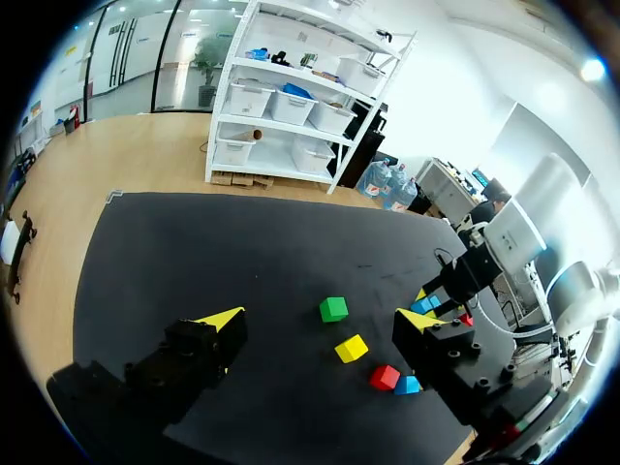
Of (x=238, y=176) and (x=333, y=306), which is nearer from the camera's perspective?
(x=333, y=306)

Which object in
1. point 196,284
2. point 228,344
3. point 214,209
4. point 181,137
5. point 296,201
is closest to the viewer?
point 228,344

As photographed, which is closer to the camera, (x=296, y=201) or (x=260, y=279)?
(x=260, y=279)

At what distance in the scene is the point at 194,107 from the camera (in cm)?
205.1

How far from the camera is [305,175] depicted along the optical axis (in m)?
1.664

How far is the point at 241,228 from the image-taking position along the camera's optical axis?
347mm

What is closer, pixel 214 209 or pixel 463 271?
pixel 463 271

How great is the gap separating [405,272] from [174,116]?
3.106 meters

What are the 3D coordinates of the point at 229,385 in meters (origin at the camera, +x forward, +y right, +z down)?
(0.181, -0.109, 0.180)

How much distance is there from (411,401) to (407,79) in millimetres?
2504

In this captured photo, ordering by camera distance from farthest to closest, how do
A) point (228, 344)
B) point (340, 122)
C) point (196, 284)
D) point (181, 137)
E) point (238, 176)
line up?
point (181, 137) > point (238, 176) > point (340, 122) > point (196, 284) > point (228, 344)

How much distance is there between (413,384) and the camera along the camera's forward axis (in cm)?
23.4

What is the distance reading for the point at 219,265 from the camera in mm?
284

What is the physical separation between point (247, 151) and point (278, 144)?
0.575 metres

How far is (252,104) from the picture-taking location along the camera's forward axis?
3.501ft

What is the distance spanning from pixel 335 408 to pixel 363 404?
0.046m

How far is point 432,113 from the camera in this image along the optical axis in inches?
75.19

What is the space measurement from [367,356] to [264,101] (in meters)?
1.404

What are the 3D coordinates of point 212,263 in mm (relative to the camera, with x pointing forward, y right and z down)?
(281, -163, 40)

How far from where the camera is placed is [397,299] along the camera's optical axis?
1.257 feet

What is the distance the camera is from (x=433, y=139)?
2.211 m

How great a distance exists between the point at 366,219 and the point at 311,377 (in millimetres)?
404

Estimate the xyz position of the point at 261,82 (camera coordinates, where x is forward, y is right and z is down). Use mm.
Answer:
(1126, -422, -1117)
